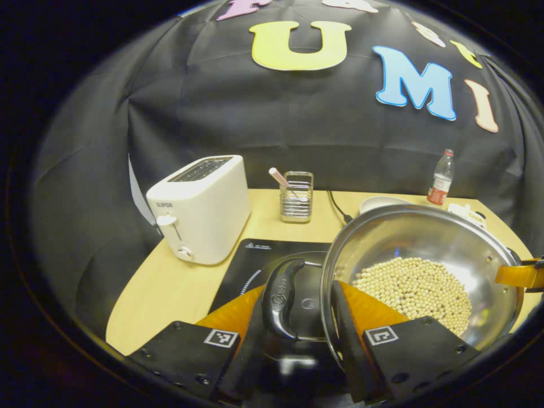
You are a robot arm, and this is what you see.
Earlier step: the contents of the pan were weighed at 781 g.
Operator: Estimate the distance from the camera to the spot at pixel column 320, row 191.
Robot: approx. 0.594 metres
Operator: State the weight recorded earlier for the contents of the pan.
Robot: The recorded weight was 781 g.
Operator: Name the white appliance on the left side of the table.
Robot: It is a toaster.
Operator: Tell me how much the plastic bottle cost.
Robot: Can't tell from the photo.
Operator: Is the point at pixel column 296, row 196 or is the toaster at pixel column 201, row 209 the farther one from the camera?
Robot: the point at pixel column 296, row 196
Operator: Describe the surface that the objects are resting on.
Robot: They are on a light, wood-coloured tabletop.
